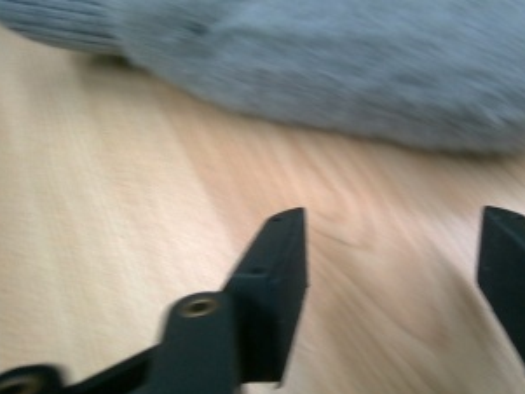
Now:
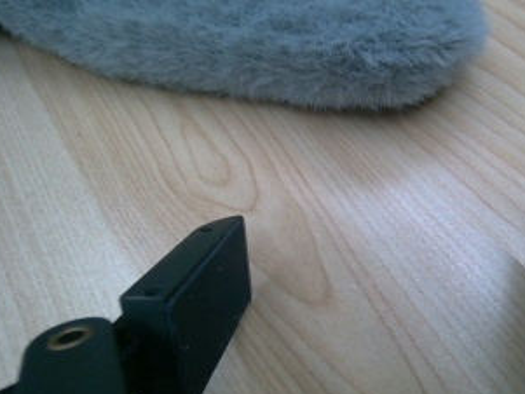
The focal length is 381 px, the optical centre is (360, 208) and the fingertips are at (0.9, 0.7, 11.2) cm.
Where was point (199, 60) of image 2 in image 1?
[319, 104]
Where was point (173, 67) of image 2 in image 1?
[293, 107]
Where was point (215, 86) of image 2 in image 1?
[330, 125]
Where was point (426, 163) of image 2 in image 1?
out of view
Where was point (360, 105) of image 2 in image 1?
[468, 148]
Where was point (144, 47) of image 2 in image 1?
[269, 91]
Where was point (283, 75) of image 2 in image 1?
[399, 121]
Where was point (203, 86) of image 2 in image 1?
[318, 124]
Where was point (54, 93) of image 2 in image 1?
[184, 125]
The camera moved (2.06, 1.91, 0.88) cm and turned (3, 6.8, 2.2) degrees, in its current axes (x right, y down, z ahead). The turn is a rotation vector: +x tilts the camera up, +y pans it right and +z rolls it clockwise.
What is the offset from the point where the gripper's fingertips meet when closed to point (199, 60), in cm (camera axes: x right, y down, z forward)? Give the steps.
Same point in image 1: (319, 104)
Lens distortion: small
Corrected for the turn = (319, 104) rotated by (-3, -6.8, -2.2) degrees = (270, 126)
Parallax in x = 270 - 199 = 71 px
Pixels from centre = 270 - 360 = -90 px
Depth = (focal length × move right - pixels from centre × move ahead) / parallax = (381 × 2.06 - (-90) × 0.88) / 71 = (784.86 - (-79.2)) / 71 = 864.06 / 71 = 12.2 cm
Right of the camera = (x - centre x) × depth / focal length = (199 - 360) × 12.2 / 381 = -5.2 cm
Down from the camera = (y - centre y) × depth / focal length = (60 - 208) × 12.2 / 381 = -4.7 cm
From the fingertips = (right, down, depth) - fingertips = (-5.2, -4.7, 12.2) - (0.9, 0.7, 11.2) = (-6.1, -5.4, 1.0) cm
Is that point where the fingertips would close? no
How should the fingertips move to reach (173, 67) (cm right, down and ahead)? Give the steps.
Same point in image 1: (293, 107)
Lens distortion: small
Corrected for the turn = (293, 107) rotated by (-3, -6.8, -2.2) degrees = (243, 129)
Parallax in x = 243 - 173 = 70 px
Pixels from centre = 243 - 360 = -117 px
Depth = (focal length × move right - pixels from centre × move ahead) / parallax = (381 × 2.06 - (-117) × 0.88) / 70 = (784.86 - (-102.96)) / 70 = 887.82 / 70 = 12.7 cm
Right of the camera = (x - centre x) × depth / focal length = (173 - 360) × 12.7 / 381 = -6.2 cm
Down from the camera = (y - centre y) × depth / focal length = (67 - 208) × 12.7 / 381 = -4.7 cm
From the fingertips = (right, down, depth) - fingertips = (-6.2, -4.7, 12.7) - (0.9, 0.7, 11.2) = (-7.1, -5.4, 1.5) cm
Is that point where the fingertips would close? no
